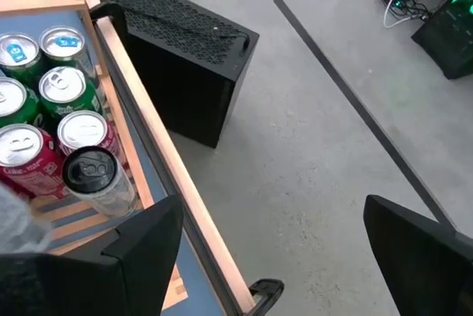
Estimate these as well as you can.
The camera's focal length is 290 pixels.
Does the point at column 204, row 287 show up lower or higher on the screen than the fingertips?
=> lower
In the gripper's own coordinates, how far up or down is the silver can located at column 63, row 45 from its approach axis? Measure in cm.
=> up: 6.6
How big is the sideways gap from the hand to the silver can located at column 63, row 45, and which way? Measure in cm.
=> left: 25.3
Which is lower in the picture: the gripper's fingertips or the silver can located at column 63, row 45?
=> the gripper's fingertips
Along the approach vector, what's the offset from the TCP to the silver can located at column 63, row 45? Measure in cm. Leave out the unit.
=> 29.7
